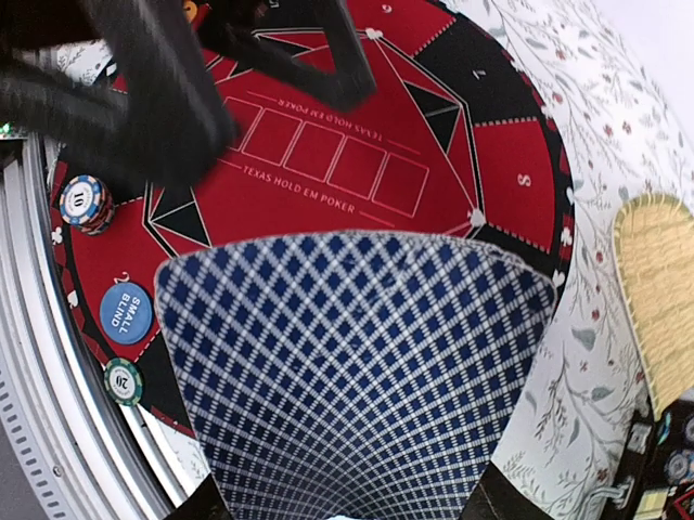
closer to viewer the blue small-blind button located at (127, 312) vs the spot at (428, 33): The blue small-blind button located at (127, 312)
farther item, the spot at (591, 157) vs the spot at (537, 362): The spot at (591, 157)
lens-to-spot at (570, 37) distance: 34.8 centimetres
farther from viewpoint the spot at (198, 469) vs the spot at (502, 180): The spot at (502, 180)
viewer distance to the spot at (253, 39): 12.2 centimetres
the spot at (428, 33) ↔ the blue small-blind button located at (127, 312) distance: 37.5 centimetres
